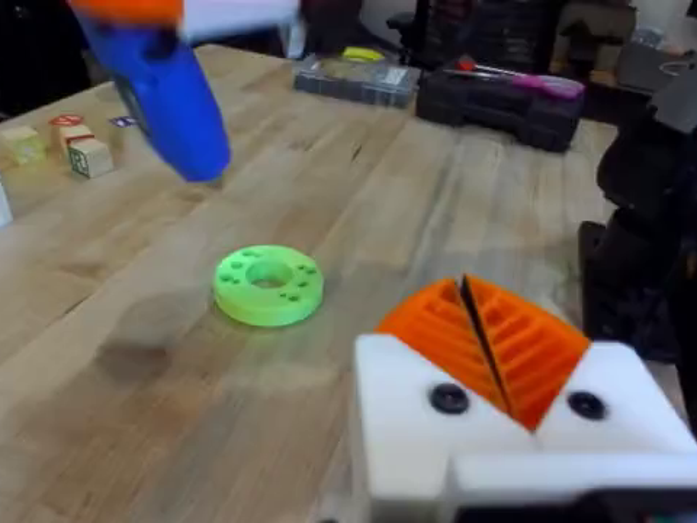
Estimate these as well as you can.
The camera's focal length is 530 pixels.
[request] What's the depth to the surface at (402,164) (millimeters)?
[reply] The camera is 673 millimeters from the surface at (402,164).
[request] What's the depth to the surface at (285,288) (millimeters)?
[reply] Somewhere near 415 millimeters.
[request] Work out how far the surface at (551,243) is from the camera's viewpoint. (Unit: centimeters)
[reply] The camera is 55.5 centimeters from the surface at (551,243).
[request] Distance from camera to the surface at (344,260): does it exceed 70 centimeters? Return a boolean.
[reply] False
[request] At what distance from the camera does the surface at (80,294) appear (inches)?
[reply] Approximately 16.1 inches.
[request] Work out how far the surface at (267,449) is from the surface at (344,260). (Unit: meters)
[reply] Around 0.211 meters, point to point.
